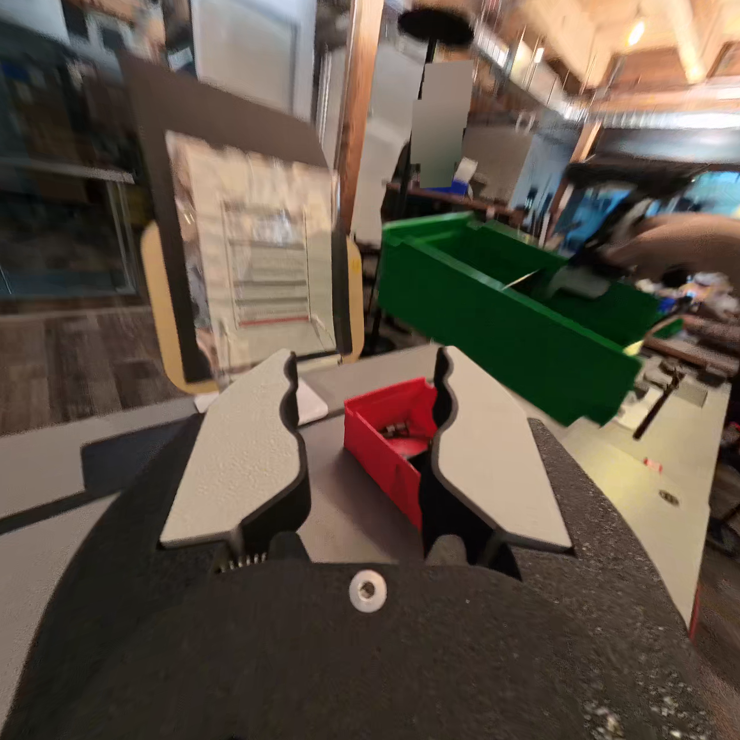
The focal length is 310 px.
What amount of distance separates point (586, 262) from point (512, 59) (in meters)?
5.075

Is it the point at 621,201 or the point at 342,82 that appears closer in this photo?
the point at 621,201

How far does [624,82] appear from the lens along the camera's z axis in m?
4.532

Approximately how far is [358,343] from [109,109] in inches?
209.84

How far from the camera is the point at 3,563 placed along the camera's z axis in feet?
1.106

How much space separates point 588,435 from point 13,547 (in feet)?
3.423

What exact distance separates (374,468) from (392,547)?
0.119m

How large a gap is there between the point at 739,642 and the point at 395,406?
1649 mm

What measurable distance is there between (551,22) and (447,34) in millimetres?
3382

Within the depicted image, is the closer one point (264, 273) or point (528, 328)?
point (528, 328)

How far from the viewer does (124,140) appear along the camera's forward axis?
3748 mm

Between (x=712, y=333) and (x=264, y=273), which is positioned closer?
(x=264, y=273)

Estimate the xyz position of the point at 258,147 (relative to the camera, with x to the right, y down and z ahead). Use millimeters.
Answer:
(-166, -332, 473)

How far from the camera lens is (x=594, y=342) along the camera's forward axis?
0.845ft

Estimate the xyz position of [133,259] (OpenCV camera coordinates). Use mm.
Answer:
(-2033, -942, 2723)

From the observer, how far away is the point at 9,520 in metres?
0.374

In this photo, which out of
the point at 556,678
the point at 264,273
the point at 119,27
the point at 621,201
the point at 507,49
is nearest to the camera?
the point at 556,678

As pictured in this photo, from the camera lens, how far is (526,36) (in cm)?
400.2

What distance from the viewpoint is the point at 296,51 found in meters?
3.272

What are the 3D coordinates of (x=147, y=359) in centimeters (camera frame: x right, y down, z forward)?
(-133.1, -5.5, 189.4)

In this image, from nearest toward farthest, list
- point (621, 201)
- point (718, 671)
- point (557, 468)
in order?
point (557, 468) < point (621, 201) < point (718, 671)

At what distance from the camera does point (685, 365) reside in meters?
1.499

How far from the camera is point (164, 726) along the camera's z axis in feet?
0.122
